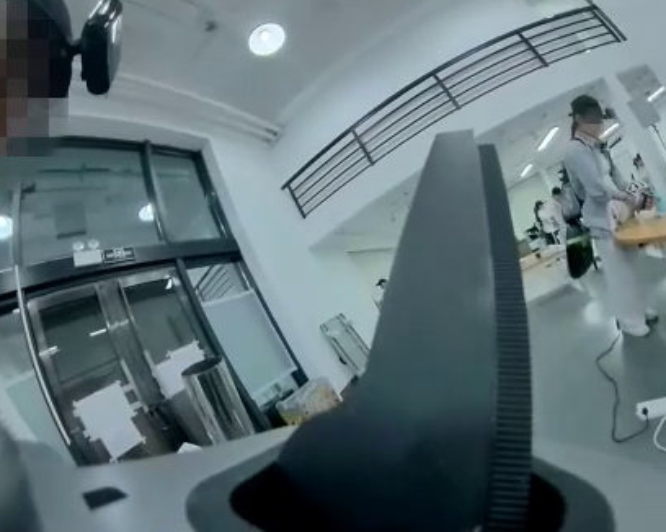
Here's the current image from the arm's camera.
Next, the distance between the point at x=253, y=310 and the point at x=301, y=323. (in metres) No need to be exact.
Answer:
0.7 meters
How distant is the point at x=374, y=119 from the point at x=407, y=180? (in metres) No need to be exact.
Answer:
1.2 meters
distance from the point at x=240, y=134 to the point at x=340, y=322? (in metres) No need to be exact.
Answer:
3.8 meters
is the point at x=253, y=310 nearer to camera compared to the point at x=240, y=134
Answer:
yes
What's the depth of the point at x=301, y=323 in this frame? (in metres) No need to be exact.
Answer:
3.4 meters
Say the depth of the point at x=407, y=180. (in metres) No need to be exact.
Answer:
3.5 meters
